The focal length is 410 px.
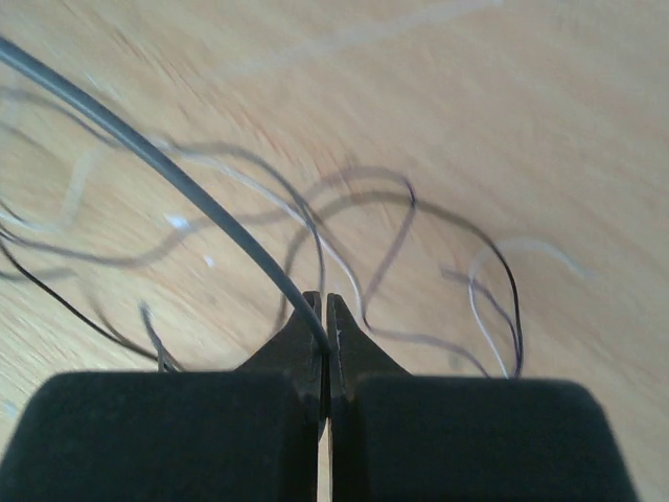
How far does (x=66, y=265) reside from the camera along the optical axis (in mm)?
283

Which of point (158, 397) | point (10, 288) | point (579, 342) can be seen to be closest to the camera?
point (158, 397)

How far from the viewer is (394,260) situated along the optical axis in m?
0.30

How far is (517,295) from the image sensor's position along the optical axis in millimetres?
303

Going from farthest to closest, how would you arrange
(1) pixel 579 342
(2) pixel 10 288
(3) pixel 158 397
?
(1) pixel 579 342, (2) pixel 10 288, (3) pixel 158 397

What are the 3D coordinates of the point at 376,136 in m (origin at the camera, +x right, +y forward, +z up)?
(0.029, 0.302, 0.086)

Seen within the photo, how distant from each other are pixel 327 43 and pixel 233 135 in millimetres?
98

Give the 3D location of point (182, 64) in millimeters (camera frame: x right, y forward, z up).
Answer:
(-112, 295, 137)

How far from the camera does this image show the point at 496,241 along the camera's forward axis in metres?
0.30

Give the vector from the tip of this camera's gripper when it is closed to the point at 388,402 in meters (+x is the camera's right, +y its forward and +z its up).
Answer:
(0.010, -0.116, 0.006)

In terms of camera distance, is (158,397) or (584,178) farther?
(584,178)

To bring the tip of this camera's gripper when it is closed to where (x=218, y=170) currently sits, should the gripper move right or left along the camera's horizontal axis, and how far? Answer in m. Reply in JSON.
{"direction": "left", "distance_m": 0.079}

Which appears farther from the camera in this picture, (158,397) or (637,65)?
(637,65)

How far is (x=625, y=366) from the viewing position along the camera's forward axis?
1.005 ft

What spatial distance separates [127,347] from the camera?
0.930 feet

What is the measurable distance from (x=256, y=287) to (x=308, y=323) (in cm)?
19.5

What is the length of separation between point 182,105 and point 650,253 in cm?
36.8

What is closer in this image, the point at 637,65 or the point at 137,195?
the point at 137,195

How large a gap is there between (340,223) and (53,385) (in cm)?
26.8

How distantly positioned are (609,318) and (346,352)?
30.0 cm

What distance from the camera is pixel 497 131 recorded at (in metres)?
0.31

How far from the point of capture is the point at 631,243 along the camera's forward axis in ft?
1.02

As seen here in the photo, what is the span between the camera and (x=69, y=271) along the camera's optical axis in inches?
11.15

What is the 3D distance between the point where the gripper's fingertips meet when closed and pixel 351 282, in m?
0.15

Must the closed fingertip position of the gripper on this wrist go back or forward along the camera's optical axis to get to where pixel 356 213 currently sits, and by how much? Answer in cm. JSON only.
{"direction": "forward", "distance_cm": 15.0}

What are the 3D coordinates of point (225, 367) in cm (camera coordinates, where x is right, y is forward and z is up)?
(-7.8, 28.7, -8.0)

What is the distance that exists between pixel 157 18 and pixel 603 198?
0.36 m
